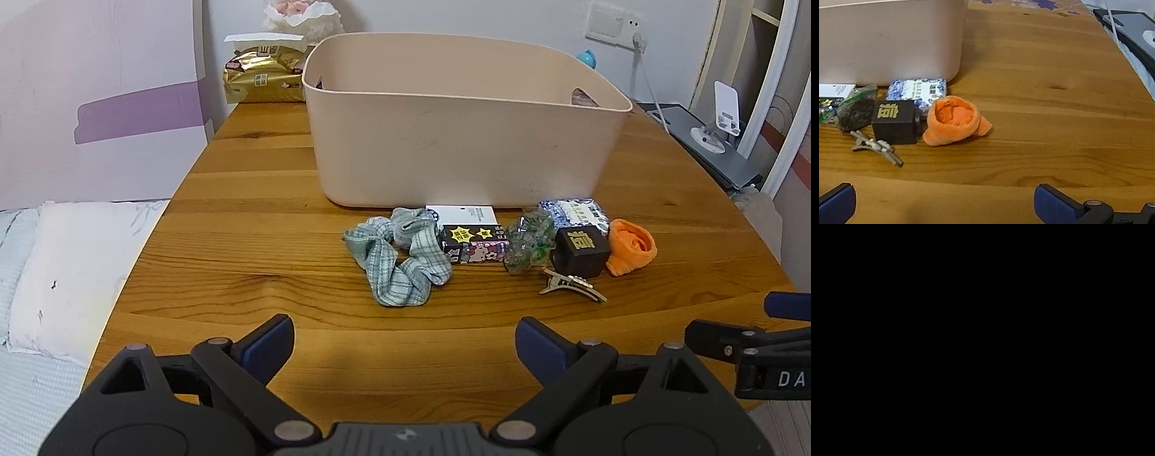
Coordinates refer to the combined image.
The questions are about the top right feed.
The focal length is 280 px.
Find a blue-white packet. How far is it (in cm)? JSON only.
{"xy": [918, 90], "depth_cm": 28.4}
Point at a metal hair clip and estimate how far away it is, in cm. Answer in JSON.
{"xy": [876, 147], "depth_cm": 24.0}
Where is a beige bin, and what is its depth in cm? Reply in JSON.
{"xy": [861, 35], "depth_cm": 25.8}
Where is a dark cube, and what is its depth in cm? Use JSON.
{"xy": [894, 122], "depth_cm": 24.1}
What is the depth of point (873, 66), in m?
0.290
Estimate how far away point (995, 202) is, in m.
0.218
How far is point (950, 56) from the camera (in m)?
0.292
